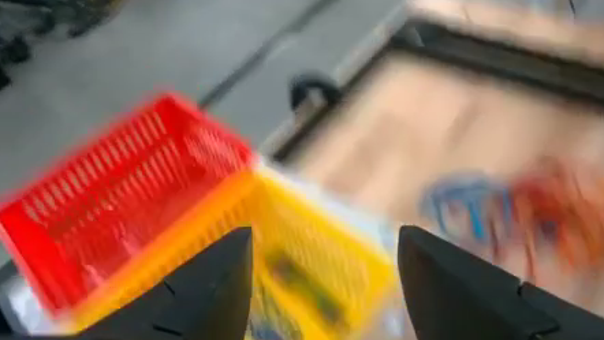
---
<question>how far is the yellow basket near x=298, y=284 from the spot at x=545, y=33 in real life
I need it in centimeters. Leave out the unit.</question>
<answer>53.3</answer>
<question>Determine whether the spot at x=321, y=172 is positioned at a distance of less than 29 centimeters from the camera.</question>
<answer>no</answer>
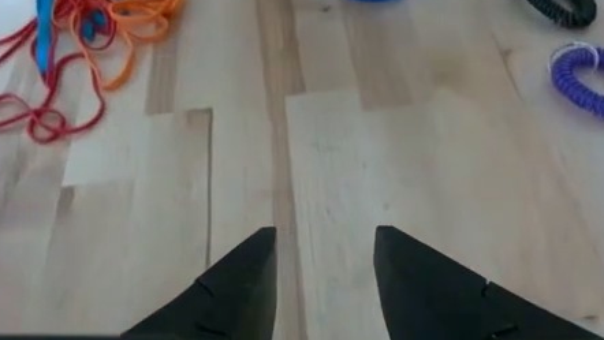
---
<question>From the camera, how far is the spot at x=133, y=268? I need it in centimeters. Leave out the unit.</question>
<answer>21.5</answer>
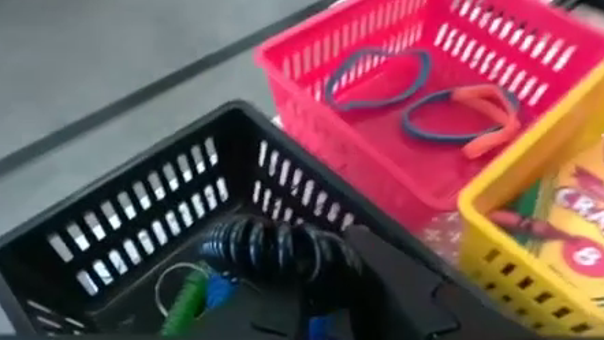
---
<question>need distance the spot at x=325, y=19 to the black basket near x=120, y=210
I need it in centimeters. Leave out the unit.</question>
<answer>13.3</answer>
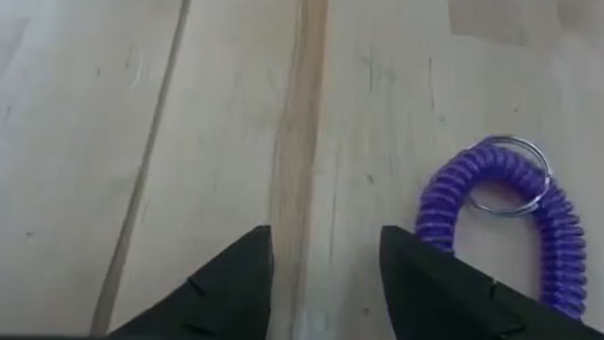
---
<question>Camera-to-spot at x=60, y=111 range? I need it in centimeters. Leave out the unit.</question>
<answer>11.5</answer>
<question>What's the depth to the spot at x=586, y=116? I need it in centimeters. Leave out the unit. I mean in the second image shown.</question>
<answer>23.7</answer>
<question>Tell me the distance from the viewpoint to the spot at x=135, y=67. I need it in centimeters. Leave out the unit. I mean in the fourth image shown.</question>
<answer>12.4</answer>
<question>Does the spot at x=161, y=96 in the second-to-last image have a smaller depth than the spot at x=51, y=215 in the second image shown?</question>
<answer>no</answer>
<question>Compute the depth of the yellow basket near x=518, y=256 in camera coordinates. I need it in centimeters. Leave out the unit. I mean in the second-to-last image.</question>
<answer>15.0</answer>
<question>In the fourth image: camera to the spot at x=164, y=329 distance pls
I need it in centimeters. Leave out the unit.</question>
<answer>5.8</answer>
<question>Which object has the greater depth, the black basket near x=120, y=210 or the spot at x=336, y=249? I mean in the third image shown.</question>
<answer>black basket near x=120, y=210</answer>
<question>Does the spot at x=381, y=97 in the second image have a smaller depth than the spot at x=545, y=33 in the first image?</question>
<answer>yes</answer>
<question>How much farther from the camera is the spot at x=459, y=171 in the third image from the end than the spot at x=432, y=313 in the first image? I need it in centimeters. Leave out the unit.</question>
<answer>14.0</answer>
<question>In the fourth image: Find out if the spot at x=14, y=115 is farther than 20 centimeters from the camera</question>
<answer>no</answer>
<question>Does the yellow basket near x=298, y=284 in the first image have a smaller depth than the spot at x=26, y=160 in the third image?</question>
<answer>yes</answer>
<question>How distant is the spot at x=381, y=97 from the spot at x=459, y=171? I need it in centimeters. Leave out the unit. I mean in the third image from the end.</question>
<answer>6.2</answer>
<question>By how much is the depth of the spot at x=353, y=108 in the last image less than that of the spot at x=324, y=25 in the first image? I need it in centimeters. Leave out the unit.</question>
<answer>218.2</answer>
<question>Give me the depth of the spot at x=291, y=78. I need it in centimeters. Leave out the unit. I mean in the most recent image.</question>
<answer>13.2</answer>
